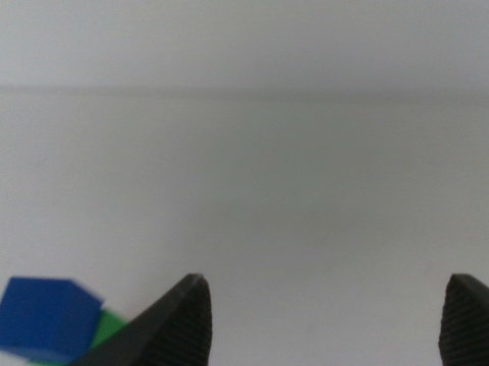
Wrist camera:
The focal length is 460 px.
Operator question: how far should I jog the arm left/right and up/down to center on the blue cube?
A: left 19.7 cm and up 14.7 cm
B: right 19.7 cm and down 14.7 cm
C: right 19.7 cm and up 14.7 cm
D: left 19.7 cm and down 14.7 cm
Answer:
D
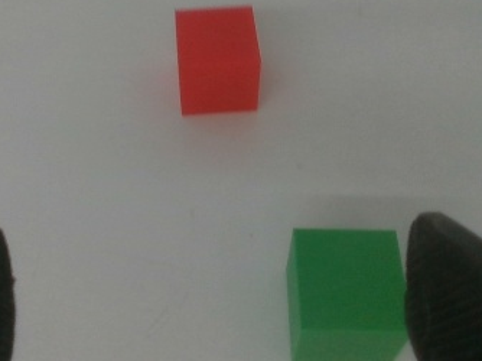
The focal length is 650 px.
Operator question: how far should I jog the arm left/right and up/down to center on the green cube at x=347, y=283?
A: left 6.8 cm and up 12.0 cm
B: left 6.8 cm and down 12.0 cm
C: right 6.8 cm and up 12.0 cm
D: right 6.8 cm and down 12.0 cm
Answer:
D
